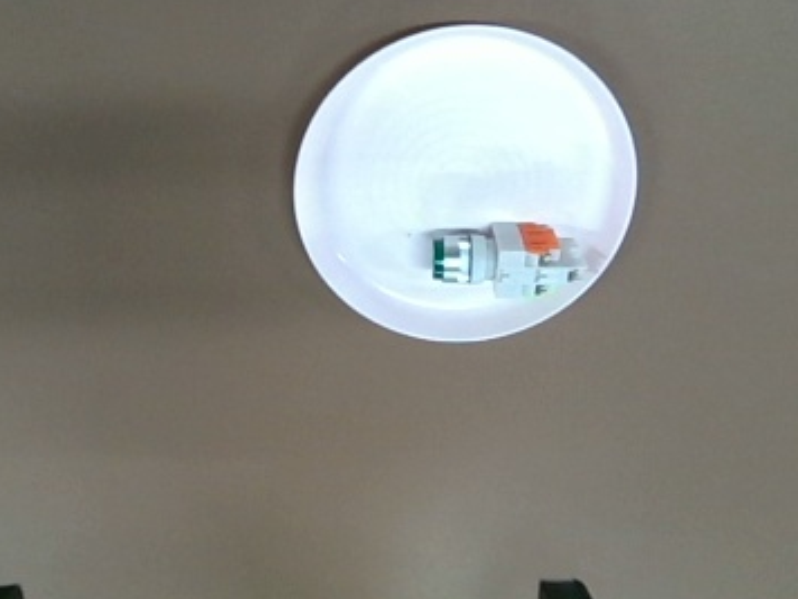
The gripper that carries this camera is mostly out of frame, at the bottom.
gripper advance to level with the small white plate located at (x=467, y=126): 31.9 centimeters
the small white plate located at (x=467, y=126) alignment move from the gripper axis: 8.2 centimeters to the right, 10.7 centimeters up
